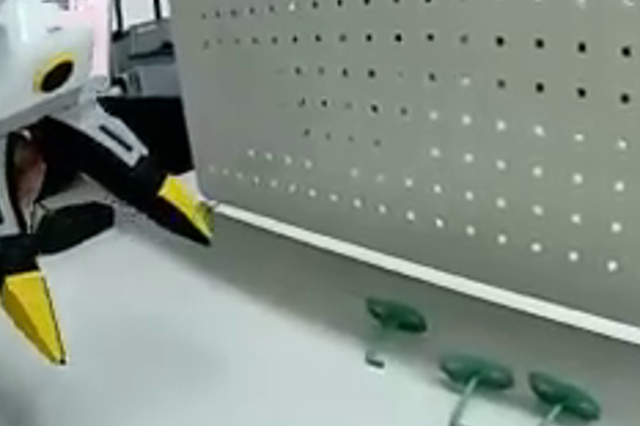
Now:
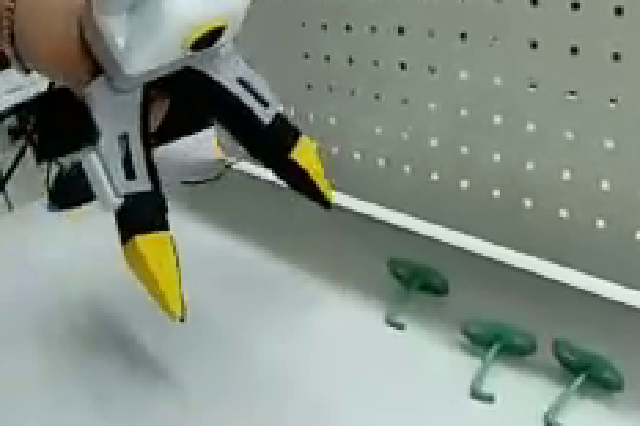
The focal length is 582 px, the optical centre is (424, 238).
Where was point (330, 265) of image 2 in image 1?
[309, 305]
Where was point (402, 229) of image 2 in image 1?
[380, 268]
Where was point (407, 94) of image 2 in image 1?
[380, 136]
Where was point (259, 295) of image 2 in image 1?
[240, 337]
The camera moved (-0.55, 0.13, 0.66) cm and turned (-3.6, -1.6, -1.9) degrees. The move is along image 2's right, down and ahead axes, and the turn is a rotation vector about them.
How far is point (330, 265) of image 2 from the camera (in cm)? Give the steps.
Same point in image 1: (309, 305)
Lens distortion: small
With the camera's turn undone = (309, 305) rotated by (3.6, 1.6, 1.9) degrees = (325, 264)
Parallax in x = 325 − 330 = -5 px, too small to triangulate
Depth ≈ 41.3 cm
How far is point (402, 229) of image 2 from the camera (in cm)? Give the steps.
Same point in image 1: (380, 268)
Lens distortion: small
With the camera's turn undone = (380, 268) rotated by (3.6, 1.6, 1.9) degrees = (396, 230)
Parallax in x = 396 − 402 = -6 px, too small to triangulate
Depth ≈ 45.3 cm
